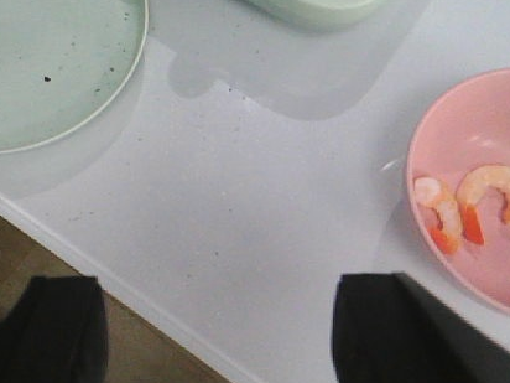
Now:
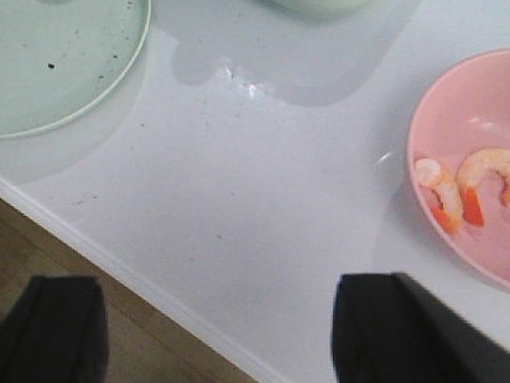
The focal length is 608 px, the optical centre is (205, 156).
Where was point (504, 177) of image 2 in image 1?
[504, 195]
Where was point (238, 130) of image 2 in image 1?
[236, 145]
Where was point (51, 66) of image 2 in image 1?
[47, 79]
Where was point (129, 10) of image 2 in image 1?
[126, 21]
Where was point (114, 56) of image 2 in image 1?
[111, 69]
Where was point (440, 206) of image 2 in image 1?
[439, 225]
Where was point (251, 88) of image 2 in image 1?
[249, 102]
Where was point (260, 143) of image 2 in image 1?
[258, 158]
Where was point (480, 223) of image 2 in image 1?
[480, 242]
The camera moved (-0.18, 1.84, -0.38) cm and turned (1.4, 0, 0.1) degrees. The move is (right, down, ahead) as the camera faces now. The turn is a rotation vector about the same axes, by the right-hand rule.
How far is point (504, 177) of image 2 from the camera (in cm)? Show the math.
In image 1: (504, 195)
Lens distortion: small
Corrected for the turn = (504, 195) rotated by (-1.4, 0, -0.1) degrees = (505, 209)
Disparity in y = 209 − 177 = 32 px
Pixels from centre = 209 − 156 = 53 px
Depth = (focal length × move down − pixels from centre × move ahead) ÷ disparity = (608 × 1.84 − 53 × (-0.38)) ÷ 32 = (1118.72 − (-20.14)) ÷ 32 = 1138.86 ÷ 32 = 35.6 cm
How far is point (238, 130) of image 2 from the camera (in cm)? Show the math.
In image 1: (236, 145)
Lens distortion: small
Corrected for the turn = (236, 145) rotated by (-1.4, 0, -0.1) degrees = (236, 160)
Disparity in y = 160 − 130 = 30 px
Pixels from centre = 160 − 156 = 4 px
Depth = (focal length × move down − pixels from centre × move ahead) ÷ disparity = (608 × 1.84 − 4 × (-0.38)) ÷ 30 = (1118.72 − (-1.52)) ÷ 30 = 1120.24 ÷ 30 = 37.3 cm
